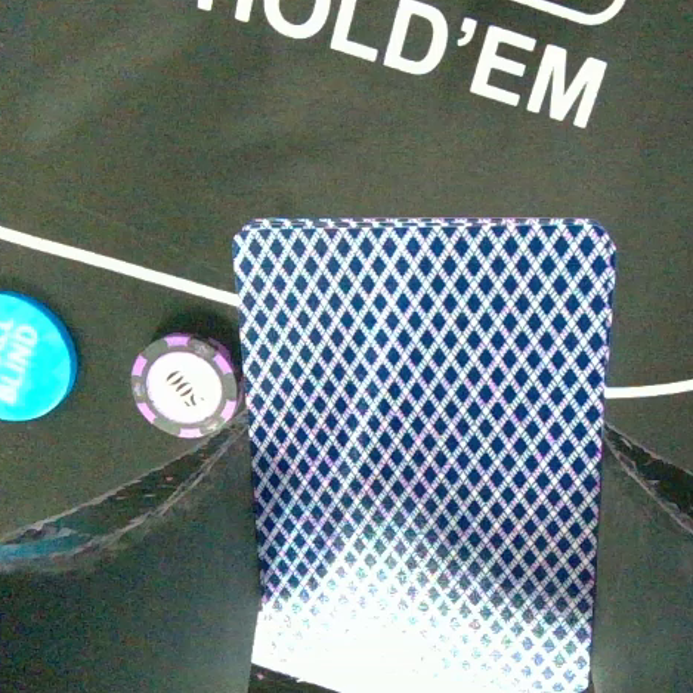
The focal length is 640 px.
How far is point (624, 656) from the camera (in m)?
0.096
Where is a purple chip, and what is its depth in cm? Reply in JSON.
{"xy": [183, 384], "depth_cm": 23.5}
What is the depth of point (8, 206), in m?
0.228
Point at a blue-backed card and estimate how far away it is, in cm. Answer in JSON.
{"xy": [424, 355], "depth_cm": 10.8}
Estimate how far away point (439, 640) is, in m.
0.118
